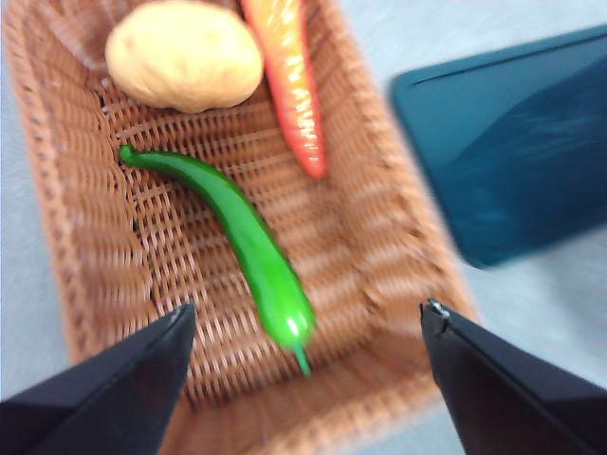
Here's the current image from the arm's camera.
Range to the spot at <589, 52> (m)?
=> Approximately 0.376 metres.
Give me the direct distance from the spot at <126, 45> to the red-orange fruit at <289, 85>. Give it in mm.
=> Just about 95 millimetres.
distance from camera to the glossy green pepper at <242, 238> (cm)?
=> Its depth is about 24.5 centimetres.
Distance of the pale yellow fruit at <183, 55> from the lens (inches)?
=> 9.6 inches or so.
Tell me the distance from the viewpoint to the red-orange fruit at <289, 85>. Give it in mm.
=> I'd say 269 millimetres.
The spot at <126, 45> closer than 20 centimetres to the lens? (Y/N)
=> N
